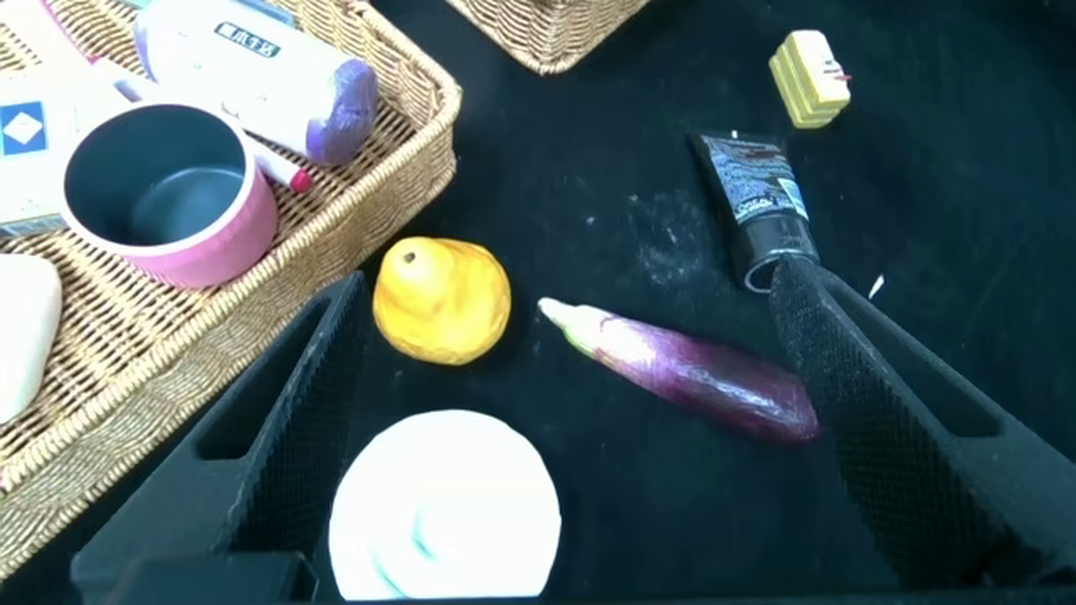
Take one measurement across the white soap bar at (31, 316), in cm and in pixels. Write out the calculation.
True size ≈ 7.2 cm
Opposite edges: (31, 256), (31, 400)
Size in the image = 400 - 256 = 144 px
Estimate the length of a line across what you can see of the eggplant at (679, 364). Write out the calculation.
True size ≈ 3.6 cm
Opposite edges: (666, 399), (691, 338)
Size in the image = √((691 - 666)² + (399 - 338)²) = 66 px
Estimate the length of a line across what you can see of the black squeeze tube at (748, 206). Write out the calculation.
True size ≈ 5.1 cm
Opposite edges: (721, 215), (798, 190)
Size in the image = √((798 - 721)² + (215 - 190)²) = 81 px
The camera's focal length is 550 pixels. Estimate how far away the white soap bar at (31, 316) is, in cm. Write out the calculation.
Distance = focal length × true size / size in the image = 550 × 7.2 / 144 = 27.5 cm
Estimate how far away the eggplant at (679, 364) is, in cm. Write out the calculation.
Distance = focal length × true size / size in the image = 550 × 3.6 / 66 = 30.0 cm
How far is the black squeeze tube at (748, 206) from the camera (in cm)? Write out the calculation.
Distance = focal length × true size / size in the image = 550 × 5.1 / 81 = 34.6 cm
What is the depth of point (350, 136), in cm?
31.8
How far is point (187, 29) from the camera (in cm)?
28.4
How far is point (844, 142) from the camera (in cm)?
41.4
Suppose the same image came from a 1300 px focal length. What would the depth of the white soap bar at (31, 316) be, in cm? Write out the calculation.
Distance = focal length × true size / size in the image = 1300 × 7.2 / 144 = 65.0 cm
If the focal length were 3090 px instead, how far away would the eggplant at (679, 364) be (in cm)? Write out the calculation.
Distance = focal length × true size / size in the image = 3090 × 3.6 / 66 = 168.5 cm
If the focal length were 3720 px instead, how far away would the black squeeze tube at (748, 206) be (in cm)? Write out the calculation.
Distance = focal length × true size / size in the image = 3720 × 5.1 / 81 = 234.2 cm
